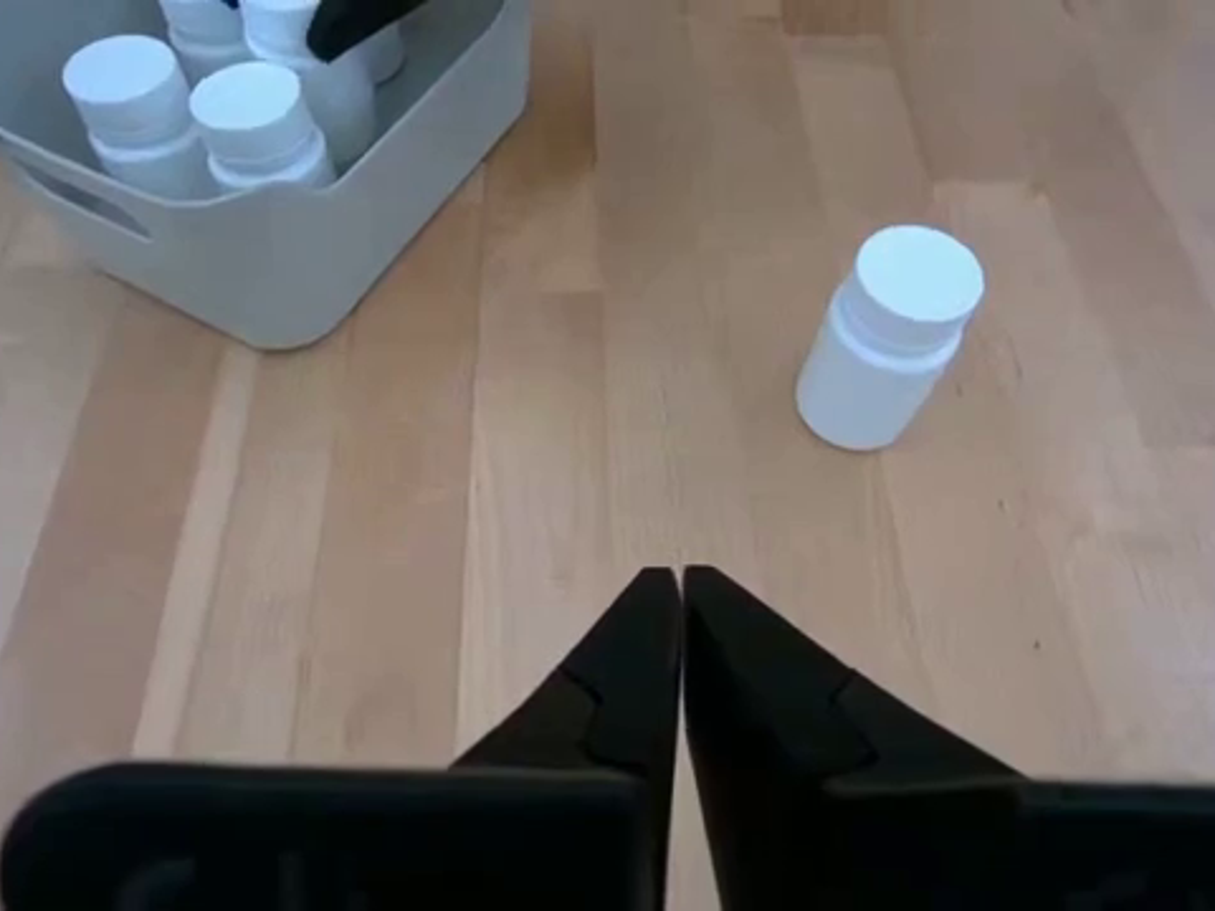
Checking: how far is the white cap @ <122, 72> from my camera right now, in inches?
around 10.5 in

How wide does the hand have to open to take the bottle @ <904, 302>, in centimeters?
around 3.8 cm

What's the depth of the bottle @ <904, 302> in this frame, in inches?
around 8.8 in

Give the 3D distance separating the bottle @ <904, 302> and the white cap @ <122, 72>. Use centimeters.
around 25.7 cm

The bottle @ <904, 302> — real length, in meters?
around 0.075 m

